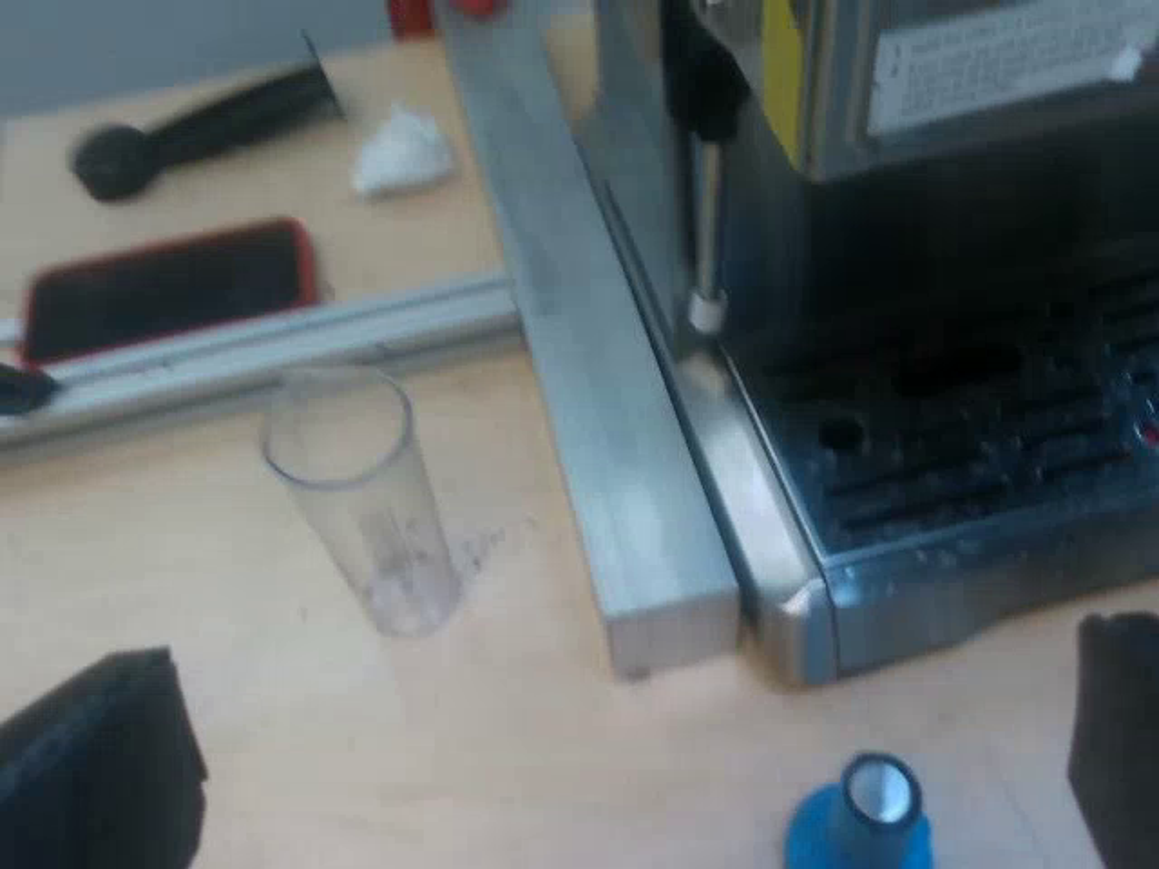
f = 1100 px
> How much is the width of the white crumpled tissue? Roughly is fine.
43 mm
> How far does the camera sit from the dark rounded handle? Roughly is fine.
624 mm
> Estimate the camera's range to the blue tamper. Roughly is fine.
326 mm
